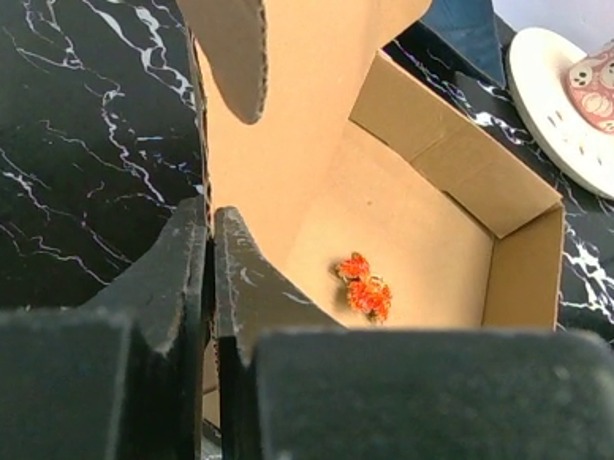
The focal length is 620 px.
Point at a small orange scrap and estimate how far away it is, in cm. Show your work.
Pixel: (369, 294)
Opposite edges: (340, 261), (387, 317)
Size in the image = √((387 - 340)² + (317 - 261)²) = 73 px
Actual size ≈ 4.6 cm
Distance = focal length × actual size / size in the image = 620 × 4.6 / 73 = 39.1 cm
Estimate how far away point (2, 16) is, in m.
0.374
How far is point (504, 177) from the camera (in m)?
0.458
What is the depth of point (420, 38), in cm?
56.9
